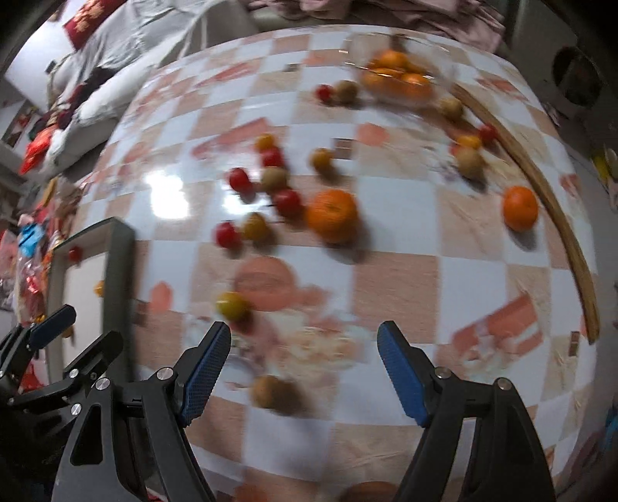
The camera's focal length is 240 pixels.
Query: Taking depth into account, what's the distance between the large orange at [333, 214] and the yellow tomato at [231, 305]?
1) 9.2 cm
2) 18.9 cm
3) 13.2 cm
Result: 1
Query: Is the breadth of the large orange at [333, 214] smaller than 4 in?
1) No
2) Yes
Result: 2
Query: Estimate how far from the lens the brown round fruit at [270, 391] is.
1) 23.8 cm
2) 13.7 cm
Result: 2
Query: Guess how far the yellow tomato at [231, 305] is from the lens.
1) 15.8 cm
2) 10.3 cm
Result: 1
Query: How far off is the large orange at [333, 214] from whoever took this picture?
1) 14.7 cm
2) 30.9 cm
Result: 1
